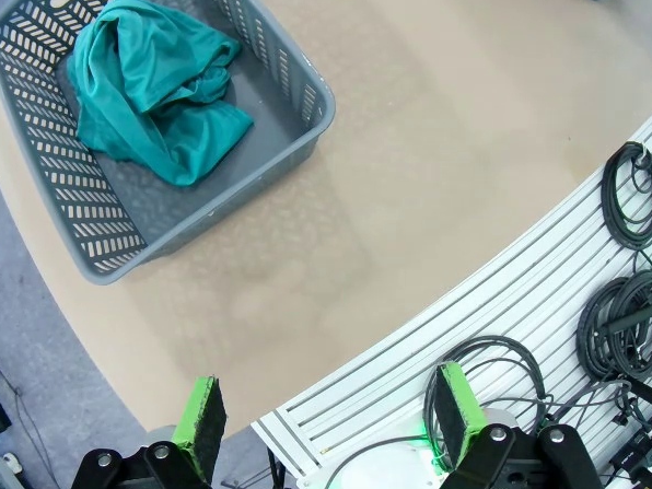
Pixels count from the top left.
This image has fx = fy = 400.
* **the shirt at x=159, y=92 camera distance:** 28.7 centimeters
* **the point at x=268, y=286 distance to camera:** 38.8 centimeters
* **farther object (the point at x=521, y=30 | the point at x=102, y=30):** The point at x=521, y=30
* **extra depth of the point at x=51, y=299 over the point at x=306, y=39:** 86.5 centimeters
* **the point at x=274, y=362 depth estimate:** 39.1 centimeters
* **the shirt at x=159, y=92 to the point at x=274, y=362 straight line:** 27.9 centimeters
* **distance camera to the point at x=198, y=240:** 38.3 centimeters
